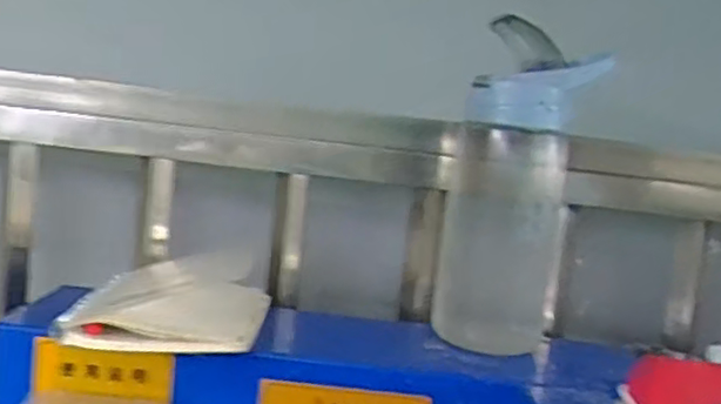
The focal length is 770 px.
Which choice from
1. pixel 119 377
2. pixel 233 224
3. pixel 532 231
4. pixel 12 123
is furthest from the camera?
pixel 233 224

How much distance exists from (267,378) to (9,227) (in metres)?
0.25

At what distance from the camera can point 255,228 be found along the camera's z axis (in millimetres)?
651

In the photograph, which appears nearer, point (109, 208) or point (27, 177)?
point (27, 177)

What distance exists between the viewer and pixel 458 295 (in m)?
0.52

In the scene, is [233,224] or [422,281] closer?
[422,281]

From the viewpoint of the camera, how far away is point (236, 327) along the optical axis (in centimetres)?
44.0

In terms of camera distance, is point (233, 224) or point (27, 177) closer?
point (27, 177)

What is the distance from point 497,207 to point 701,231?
0.18 m

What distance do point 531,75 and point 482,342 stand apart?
180 mm

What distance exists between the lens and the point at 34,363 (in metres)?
0.45

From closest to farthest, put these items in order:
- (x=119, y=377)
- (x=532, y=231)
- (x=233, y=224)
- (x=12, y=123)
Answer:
(x=119, y=377) < (x=532, y=231) < (x=12, y=123) < (x=233, y=224)

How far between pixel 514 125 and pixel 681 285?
20.8 cm

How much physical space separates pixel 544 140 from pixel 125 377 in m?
0.30

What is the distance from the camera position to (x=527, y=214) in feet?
1.61

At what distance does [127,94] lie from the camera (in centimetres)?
55.5

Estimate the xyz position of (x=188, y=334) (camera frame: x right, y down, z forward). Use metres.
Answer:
(-0.094, 0.072, 0.423)

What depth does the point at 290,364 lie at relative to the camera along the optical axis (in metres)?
0.46

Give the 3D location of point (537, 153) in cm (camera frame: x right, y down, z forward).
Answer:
(11.5, -3.2, 50.1)

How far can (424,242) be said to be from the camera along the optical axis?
56.1cm

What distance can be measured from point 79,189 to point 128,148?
0.437 ft

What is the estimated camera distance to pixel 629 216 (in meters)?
0.66

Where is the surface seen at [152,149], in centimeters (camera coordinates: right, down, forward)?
(-15.1, -3.8, 56.1)
